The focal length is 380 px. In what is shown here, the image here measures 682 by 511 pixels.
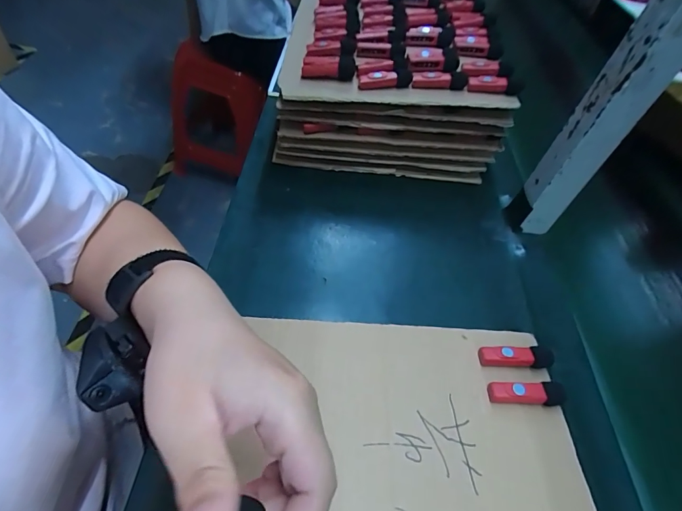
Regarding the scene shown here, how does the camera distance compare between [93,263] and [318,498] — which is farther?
[93,263]

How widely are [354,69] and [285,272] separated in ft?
0.873

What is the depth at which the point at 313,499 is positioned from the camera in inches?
6.16

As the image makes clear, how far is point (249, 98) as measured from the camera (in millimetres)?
1205

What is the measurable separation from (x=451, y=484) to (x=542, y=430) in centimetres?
9.2

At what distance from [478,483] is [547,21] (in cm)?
108.8

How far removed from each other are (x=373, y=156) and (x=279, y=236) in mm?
176

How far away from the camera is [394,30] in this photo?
1.749 ft

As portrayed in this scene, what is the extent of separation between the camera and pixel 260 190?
507mm

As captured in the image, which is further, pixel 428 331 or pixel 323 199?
pixel 323 199

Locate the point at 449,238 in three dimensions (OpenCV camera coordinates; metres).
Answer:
(0.138, -0.021, 0.489)

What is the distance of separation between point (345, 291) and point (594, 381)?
10.22 inches

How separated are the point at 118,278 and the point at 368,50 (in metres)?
0.419

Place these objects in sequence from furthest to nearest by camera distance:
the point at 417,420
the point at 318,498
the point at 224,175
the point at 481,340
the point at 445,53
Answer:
the point at 224,175
the point at 445,53
the point at 481,340
the point at 417,420
the point at 318,498

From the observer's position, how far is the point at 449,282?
0.447 metres

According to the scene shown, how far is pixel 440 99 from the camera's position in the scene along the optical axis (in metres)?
0.454

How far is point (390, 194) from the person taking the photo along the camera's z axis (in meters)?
0.537

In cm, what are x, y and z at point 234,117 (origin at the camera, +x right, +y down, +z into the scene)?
(-36.2, -46.8, 129.8)

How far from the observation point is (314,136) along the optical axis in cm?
50.1

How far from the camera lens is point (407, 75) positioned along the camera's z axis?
1.493 feet

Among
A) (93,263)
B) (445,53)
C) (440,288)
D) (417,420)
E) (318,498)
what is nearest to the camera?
(318,498)

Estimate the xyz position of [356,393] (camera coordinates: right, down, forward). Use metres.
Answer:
(0.013, 0.116, 0.321)

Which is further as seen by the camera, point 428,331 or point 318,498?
point 428,331
